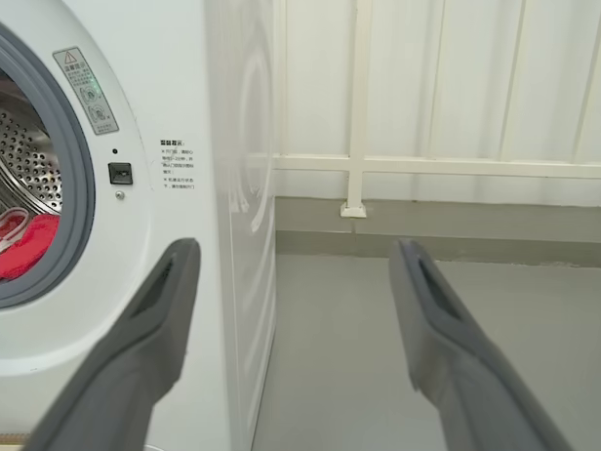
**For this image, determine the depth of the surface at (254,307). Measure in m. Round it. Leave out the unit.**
0.7

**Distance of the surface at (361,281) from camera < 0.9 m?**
No.

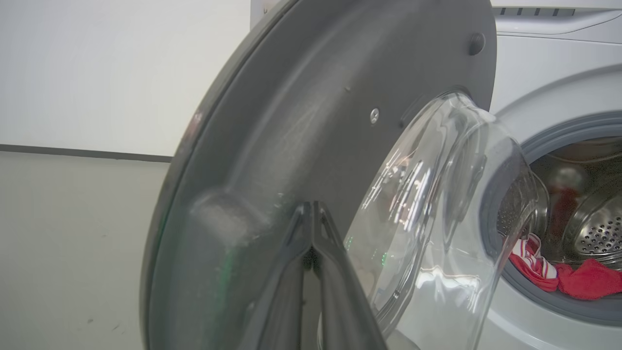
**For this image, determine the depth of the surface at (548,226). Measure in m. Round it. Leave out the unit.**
0.7

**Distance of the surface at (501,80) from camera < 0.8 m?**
Yes.

